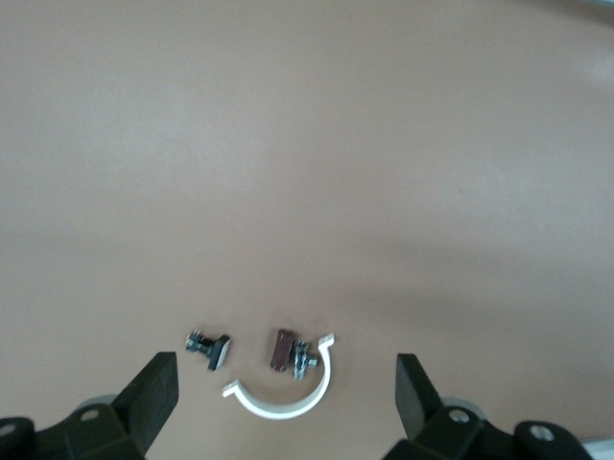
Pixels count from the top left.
[request] Does the photo show a white C-shaped clamp?
[reply] Yes.
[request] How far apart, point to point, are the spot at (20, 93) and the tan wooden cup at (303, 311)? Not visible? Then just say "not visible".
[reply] not visible
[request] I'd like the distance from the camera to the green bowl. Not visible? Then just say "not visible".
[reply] not visible
